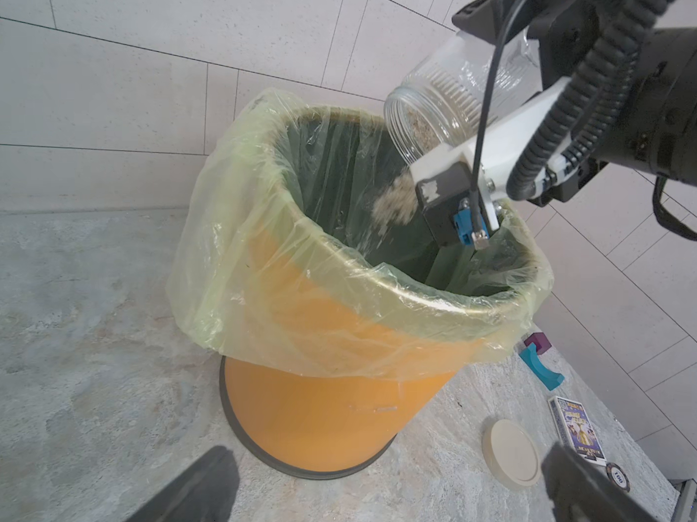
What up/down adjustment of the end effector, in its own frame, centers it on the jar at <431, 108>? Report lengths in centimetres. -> You'd move 7.7 centimetres up.
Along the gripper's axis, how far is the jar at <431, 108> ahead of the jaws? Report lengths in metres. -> About 0.166 metres.
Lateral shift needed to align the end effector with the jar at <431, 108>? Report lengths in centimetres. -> Should be 2.4 centimetres right.
